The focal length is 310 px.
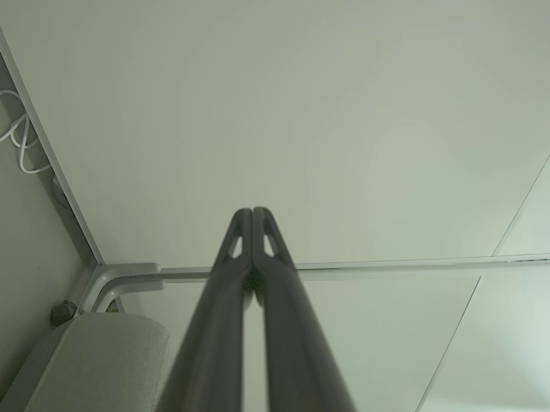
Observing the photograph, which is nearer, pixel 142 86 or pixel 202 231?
pixel 142 86

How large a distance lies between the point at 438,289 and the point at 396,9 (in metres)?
0.819

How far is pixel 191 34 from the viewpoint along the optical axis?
1.802ft

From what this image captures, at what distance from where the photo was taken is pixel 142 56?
0.566 meters

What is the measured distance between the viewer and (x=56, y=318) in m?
0.760

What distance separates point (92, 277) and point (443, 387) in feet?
4.897

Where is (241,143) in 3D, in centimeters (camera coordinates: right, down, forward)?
(-7.6, -14.3, 68.7)

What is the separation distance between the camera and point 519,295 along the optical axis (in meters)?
1.013

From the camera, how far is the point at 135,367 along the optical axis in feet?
1.943

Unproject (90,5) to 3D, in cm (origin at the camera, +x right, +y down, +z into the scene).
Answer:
(-32.9, -36.0, 50.8)

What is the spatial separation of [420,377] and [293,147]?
46.92 inches

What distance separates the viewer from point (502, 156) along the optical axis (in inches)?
29.18

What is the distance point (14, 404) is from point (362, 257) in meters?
0.866

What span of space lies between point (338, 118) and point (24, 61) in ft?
2.121

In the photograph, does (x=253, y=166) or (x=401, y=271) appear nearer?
(x=253, y=166)

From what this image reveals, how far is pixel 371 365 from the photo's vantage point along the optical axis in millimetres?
1240

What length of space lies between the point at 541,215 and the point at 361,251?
19.65 inches

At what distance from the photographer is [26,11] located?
504mm

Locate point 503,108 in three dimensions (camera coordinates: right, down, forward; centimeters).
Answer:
(49.6, -21.2, 66.7)

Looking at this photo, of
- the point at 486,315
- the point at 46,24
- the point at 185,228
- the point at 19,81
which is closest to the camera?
the point at 46,24

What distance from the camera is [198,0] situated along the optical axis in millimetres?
518

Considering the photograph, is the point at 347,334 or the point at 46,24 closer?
the point at 46,24

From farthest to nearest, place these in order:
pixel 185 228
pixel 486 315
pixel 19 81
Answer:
pixel 486 315 > pixel 185 228 > pixel 19 81
